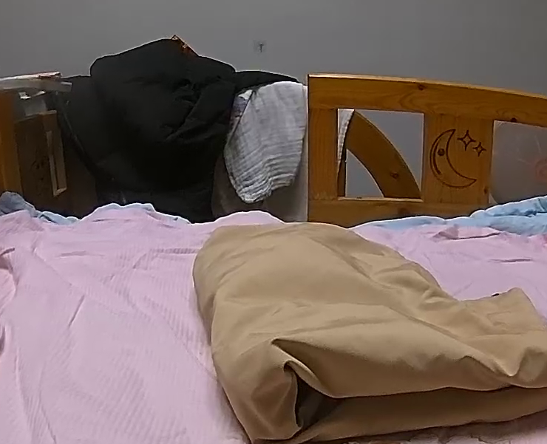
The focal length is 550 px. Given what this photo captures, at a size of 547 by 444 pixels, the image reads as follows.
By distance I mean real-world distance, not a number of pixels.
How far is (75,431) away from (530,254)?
639mm

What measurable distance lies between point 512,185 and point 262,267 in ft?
2.101

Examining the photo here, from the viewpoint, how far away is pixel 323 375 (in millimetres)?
328

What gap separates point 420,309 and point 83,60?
2209 mm

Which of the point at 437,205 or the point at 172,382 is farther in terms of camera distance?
the point at 437,205

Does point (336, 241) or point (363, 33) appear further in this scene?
point (363, 33)

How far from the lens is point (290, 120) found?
121.5 centimetres

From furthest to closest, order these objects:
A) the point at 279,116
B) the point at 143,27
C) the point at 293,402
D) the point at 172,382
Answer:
the point at 143,27 > the point at 279,116 > the point at 172,382 > the point at 293,402

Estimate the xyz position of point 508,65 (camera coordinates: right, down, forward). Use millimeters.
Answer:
(1080, -782, 2337)

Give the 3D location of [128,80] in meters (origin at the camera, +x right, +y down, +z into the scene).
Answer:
(-0.289, -0.300, 1.077)

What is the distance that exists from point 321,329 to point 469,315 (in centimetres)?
16.0

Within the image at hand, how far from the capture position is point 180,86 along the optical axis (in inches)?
42.63

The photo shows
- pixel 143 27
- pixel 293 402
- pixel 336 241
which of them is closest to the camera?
pixel 293 402

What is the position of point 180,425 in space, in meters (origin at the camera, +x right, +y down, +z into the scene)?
(-0.063, 0.137, 0.349)

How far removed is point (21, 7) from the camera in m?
2.208

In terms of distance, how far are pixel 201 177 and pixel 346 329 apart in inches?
32.52

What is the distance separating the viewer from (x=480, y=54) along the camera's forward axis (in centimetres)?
232.6

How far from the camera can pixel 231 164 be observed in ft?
3.880

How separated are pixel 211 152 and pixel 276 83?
0.768ft

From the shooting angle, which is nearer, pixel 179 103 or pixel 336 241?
pixel 336 241

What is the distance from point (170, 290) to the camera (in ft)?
1.875

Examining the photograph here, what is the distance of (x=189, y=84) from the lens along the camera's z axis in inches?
42.96

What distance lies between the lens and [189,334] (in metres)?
0.479
